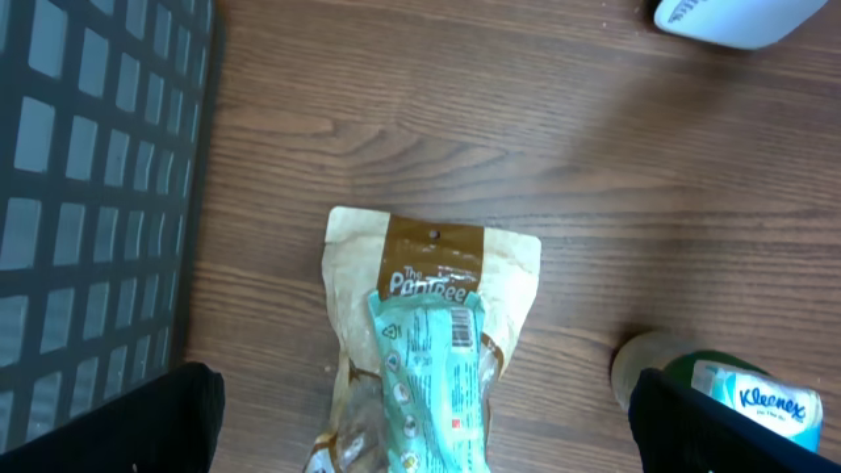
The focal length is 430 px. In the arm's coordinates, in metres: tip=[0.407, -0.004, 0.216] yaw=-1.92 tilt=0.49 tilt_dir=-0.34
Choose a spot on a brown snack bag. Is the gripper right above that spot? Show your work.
Brown snack bag: pixel (434, 284)
Spot straight below the gripper: (421, 300)
Error right in the picture ≈ 0.008 m
Error up in the picture ≈ 0.009 m
Picture right, in the arm's axes = (cos(yaw), sin(yaw)) = (cos(-1.92), sin(-1.92)) = (-0.342, -0.940)
Picture up, in the arm's axes = (-sin(yaw), cos(yaw)) = (0.940, -0.342)
Move = error right × picture right + error up × picture up = 0.008 × (-0.342, -0.940) + 0.009 × (0.940, -0.342) = (0.006, -0.011) m
Target = tip + move = (0.407, -0.004) + (0.006, -0.011) = (0.413, -0.015) m
Length of the move = √(0.006² + (-0.011)²) = 0.013 m
Lined up (within 0.02 m)? 0.013 < 0.02, so yes
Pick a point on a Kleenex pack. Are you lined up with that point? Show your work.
Kleenex pack: pixel (754, 393)
Spot straight below the gripper: (421, 300)
Error right in the picture ≈ 0.160 m
Error up in the picture ≈ -0.035 m
Picture right, in the arm's axes = (cos(yaw), sin(yaw)) = (cos(-1.92), sin(-1.92)) = (-0.342, -0.940)
Picture up, in the arm's axes = (-sin(yaw), cos(yaw)) = (0.940, -0.342)
Move = error right × picture right + error up × picture up = 0.160 × (-0.342, -0.940) + (-0.035) × (0.940, -0.342) = (-0.088, -0.138) m
Target = tip + move = (0.407, -0.004) + (-0.088, -0.138) = (0.319, -0.142) m
Length of the move = √((-0.088)² + (-0.138)²) = 0.164 m
Lined up (within 0.02 m)? 0.164 ≥ 0.02, so no
